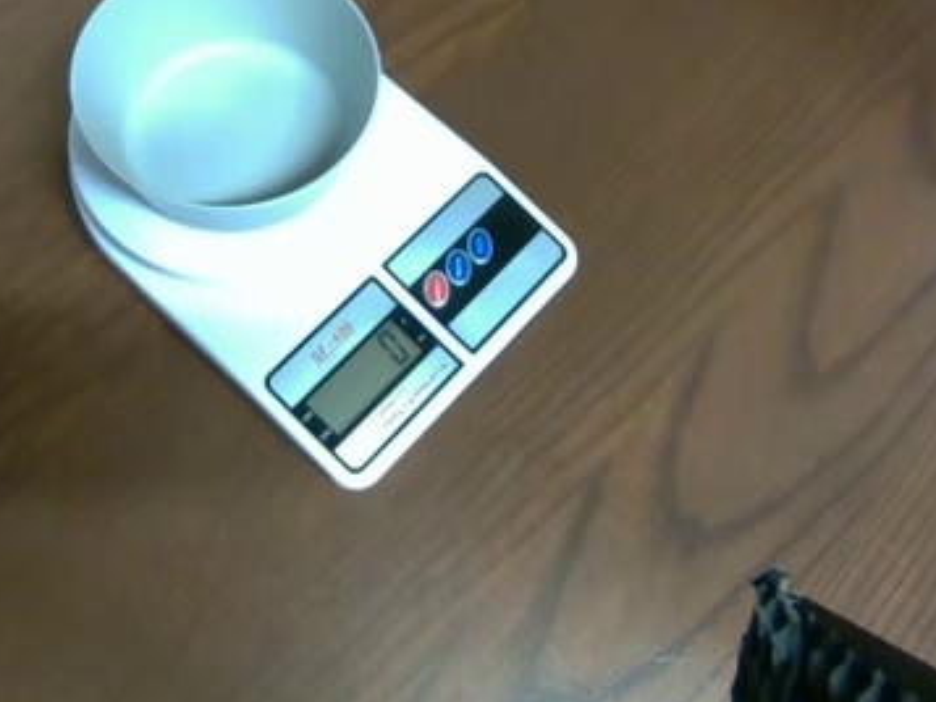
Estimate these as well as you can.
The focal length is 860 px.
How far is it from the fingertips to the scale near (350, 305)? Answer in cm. 28 cm
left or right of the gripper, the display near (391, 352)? right
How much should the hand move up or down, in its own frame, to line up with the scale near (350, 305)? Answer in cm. down 8 cm
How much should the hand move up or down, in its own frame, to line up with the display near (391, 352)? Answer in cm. down 9 cm
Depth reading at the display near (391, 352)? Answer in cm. 36 cm
